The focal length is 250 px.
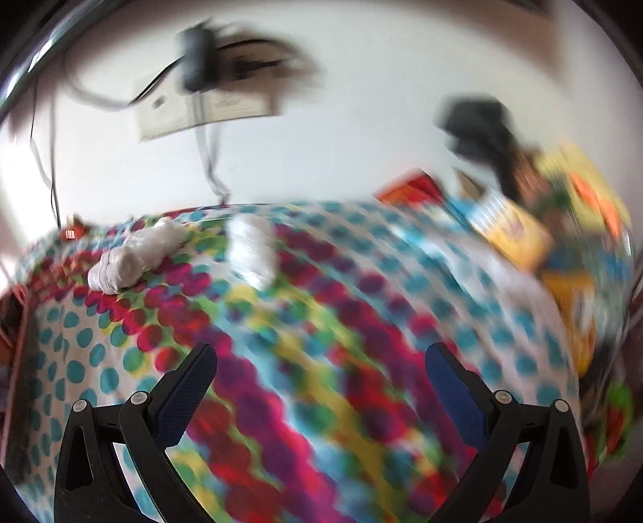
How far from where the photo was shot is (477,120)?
17.3 centimetres

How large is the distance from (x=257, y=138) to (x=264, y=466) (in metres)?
0.307

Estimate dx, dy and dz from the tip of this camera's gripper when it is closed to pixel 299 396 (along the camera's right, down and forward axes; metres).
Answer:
(-0.015, 0.041, 0.014)

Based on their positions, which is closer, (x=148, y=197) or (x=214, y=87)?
(x=214, y=87)

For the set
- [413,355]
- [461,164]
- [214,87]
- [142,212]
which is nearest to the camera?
[413,355]

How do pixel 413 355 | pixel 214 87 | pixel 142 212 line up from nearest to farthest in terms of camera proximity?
pixel 413 355, pixel 214 87, pixel 142 212

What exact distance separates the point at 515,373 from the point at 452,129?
239mm

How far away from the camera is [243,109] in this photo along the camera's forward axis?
8.61 inches

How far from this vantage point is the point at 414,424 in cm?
12.7

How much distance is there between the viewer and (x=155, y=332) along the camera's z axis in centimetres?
17.4

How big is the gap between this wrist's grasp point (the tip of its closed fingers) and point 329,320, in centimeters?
5.7

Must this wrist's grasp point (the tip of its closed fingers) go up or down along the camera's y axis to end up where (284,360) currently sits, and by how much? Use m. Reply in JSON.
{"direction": "down", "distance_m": 0.023}

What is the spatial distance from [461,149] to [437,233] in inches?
4.57

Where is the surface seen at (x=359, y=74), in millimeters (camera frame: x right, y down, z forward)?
(42, -215, 203)

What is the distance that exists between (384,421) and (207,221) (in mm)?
284

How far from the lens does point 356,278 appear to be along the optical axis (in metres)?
0.218

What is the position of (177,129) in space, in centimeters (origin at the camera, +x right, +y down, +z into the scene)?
(-17.0, -17.1, 22.3)

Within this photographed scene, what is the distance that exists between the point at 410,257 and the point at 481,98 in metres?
0.198

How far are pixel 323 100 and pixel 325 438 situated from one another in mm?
304

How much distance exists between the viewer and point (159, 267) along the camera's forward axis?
227 millimetres

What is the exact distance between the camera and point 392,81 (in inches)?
8.16

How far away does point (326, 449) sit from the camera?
117mm

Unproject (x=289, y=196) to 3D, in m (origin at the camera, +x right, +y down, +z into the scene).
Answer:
(-0.040, -0.100, 0.312)

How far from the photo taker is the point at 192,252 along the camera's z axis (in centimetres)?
24.3

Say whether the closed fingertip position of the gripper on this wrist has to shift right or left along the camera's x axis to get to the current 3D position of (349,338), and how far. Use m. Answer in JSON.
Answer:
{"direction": "right", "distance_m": 0.020}

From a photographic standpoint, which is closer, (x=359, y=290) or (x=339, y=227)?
(x=359, y=290)

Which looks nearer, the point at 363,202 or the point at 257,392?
the point at 257,392
